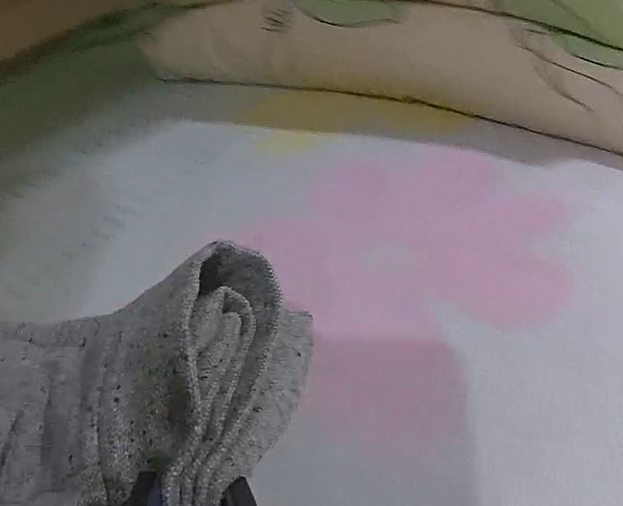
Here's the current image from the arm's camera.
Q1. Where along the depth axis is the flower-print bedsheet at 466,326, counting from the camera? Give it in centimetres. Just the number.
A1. 34.0

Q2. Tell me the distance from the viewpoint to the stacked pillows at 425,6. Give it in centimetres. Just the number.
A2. 55.2

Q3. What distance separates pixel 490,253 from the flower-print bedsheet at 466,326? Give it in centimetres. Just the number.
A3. 8.3

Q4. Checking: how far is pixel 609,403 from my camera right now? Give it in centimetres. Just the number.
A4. 28.3

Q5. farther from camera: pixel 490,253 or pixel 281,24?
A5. pixel 281,24

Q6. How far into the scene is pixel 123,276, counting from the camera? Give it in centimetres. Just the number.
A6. 40.3

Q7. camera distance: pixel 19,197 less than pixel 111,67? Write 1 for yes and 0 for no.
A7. 1

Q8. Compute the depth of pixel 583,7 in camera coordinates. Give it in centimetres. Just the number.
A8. 47.3

